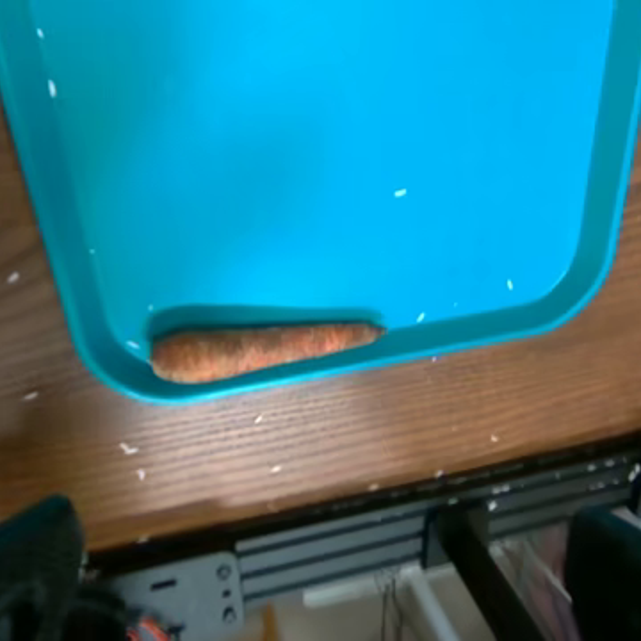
To extend this photo's scene beyond the carrot at (x=194, y=357), continuing away from the gripper, should I add canvas on the left or right edge?
=> left
To move the carrot at (x=194, y=357) toward the frame edge it is already nearest, should the wrist yaw left or right?
=> right
